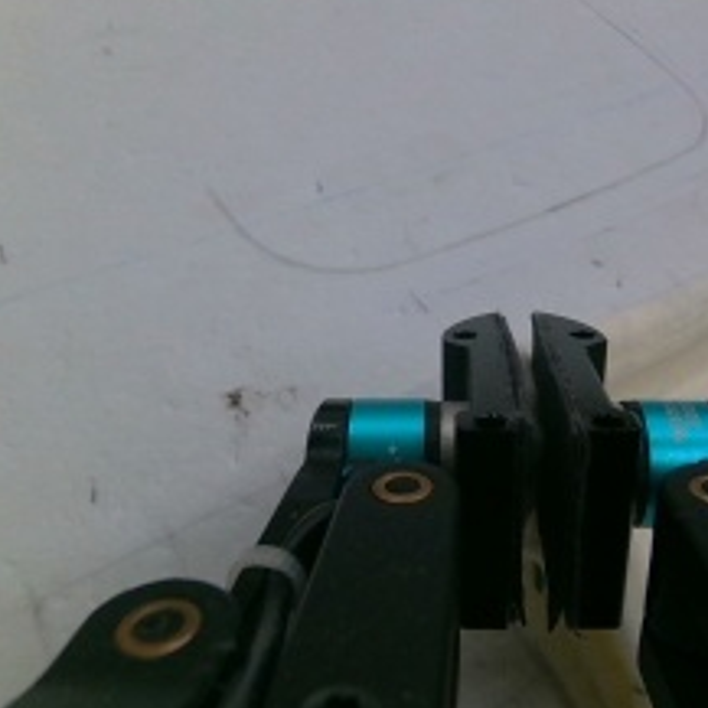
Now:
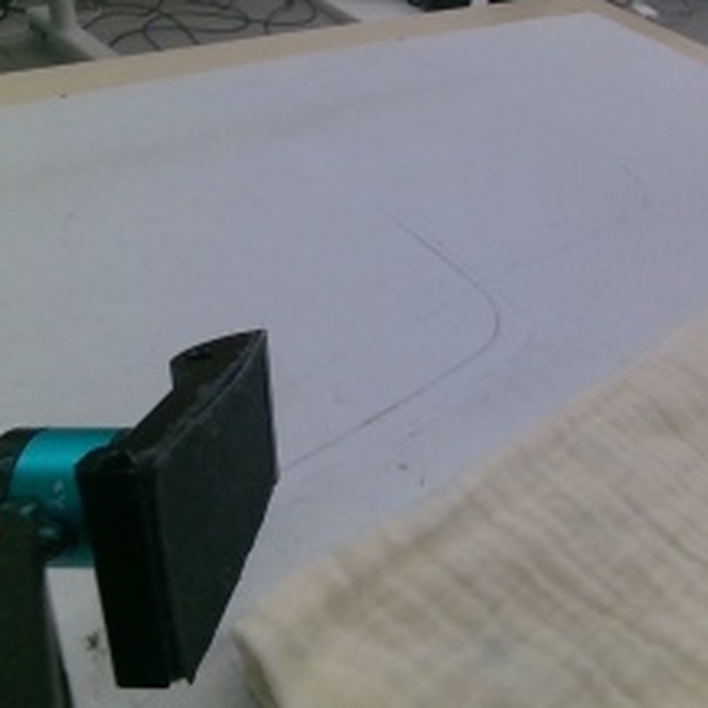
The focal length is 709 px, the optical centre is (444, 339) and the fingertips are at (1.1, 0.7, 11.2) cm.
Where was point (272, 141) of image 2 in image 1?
out of view
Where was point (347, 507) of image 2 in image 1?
[530, 297]
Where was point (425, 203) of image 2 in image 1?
out of view
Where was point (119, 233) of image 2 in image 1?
out of view
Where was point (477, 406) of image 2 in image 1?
[685, 210]
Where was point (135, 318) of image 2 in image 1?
[282, 63]
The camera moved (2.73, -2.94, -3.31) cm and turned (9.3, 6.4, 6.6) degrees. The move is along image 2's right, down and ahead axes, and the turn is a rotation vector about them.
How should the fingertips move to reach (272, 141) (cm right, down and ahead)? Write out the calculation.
In image 1: out of view, so can't triangulate
Depth by eye ≈ 31.9 cm
Right of the camera = (x − centre x) × depth ÷ focal length = (272 − 444) × 31.9 ÷ 709 = -7.7 cm
Down from the camera = (y − centre y) × depth ÷ focal length = (141 − 339) × 31.9 ÷ 709 = -8.9 cm
Offset = (right, down, depth) − fingertips = (-7.7, -8.9, 31.9) − (1.1, 0.7, 11.2) = (-8.8, -9.6, 20.7) cm
If I closed now, would that point be between the fingertips? no
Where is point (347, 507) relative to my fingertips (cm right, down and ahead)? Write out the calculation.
In image 1: (530, 297)
Lens distortion: small
With the camera's turn undone = (530, 297) rotated by (-9.3, -6.4, -6.6) degrees = (452, 407)
Disparity in x = 452 − 347 = 105 px
Pixels from centre = 452 − 444 = 8 px
Depth = (focal length × move right − pixels from centre × move ahead) ÷ disparity = (709 × 2.73 − 8 × (-3.31)) ÷ 105 = (1935.57 − (-26.48)) ÷ 105 = 1962.05 ÷ 105 = 18.7 cm
Right of the camera = (x − centre x) × depth ÷ focal length = (347 − 444) × 18.7 ÷ 709 = -2.6 cm
Down from the camera = (y − centre y) × depth ÷ focal length = (507 − 339) × 18.7 ÷ 709 = 4.4 cm
Offset = (right, down, depth) − fingertips = (-2.6, 4.4, 18.7) − (1.1, 0.7, 11.2) = (-3.7, 3.7, 7.5) cm
If I closed now, would that point be between the fingertips? no
